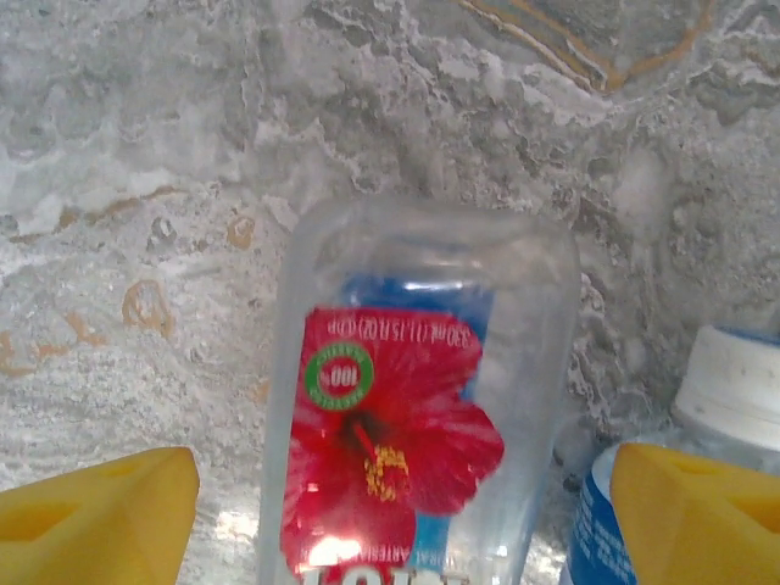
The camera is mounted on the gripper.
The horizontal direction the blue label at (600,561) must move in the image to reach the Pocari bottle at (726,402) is right.
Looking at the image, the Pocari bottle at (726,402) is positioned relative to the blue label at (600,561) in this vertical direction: up.
